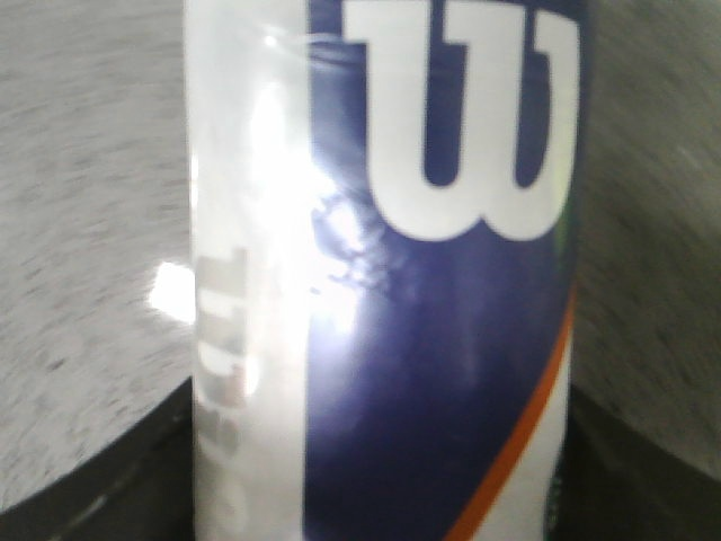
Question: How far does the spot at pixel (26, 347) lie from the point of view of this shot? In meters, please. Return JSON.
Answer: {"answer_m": 0.216}

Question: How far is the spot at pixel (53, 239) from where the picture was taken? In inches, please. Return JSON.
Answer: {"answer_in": 8.3}

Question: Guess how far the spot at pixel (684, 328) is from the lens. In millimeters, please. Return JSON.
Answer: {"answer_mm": 178}

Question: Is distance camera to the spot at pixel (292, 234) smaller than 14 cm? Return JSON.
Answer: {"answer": true}

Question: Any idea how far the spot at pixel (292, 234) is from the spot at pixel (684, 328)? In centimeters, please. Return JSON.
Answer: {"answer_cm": 15.3}

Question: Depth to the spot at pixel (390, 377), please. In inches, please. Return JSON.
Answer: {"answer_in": 3.2}

